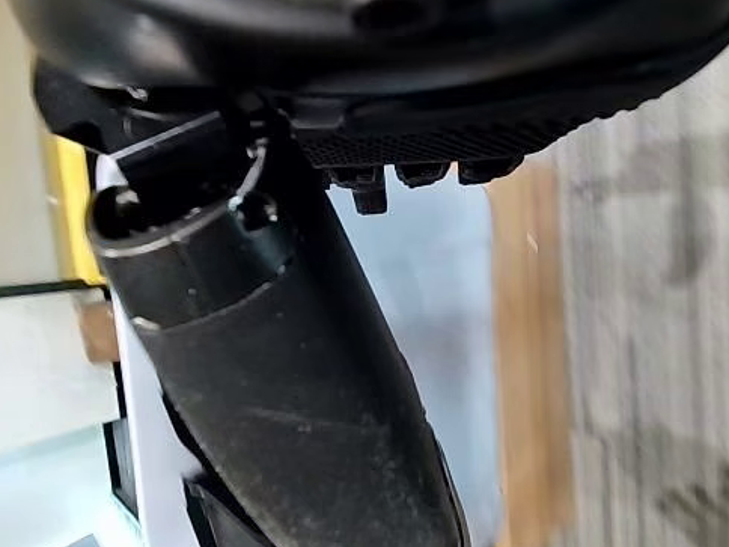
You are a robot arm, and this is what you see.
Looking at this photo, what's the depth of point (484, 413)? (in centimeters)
That's 52 cm.
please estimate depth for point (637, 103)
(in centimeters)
Point (637, 103) sits about 6 cm away.
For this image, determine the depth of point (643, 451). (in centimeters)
About 58 cm from the camera.
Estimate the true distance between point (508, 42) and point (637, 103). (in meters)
It's about 0.03 m.
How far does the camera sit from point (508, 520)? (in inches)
Maybe 22 in.
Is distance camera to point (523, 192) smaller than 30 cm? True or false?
false
